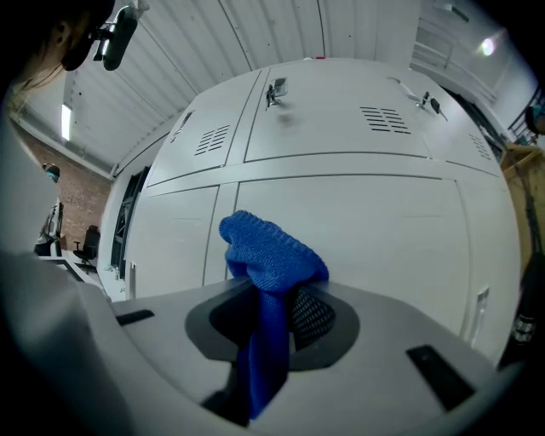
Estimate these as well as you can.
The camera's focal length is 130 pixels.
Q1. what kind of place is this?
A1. an indoor workspace with metal cabinets

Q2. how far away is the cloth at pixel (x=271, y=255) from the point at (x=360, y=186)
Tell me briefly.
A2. Roughly 112 mm in a straight line.

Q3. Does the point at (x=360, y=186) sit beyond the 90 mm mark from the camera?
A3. yes

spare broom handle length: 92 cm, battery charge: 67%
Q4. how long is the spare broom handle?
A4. The spare broom handle is 92 cm long.

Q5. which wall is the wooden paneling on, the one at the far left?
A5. that wall looks like brick, not wood paneling

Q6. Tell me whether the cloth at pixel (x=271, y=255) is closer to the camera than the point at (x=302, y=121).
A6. yes

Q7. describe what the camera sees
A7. A gripper holds a bunched blue cloth in front of white metal cabinets with vent slots and keys in the locks, with a person's head partly visible at the upper left.

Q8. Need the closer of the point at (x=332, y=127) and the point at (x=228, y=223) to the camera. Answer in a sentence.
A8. Pretty sure it's the point at (x=228, y=223).

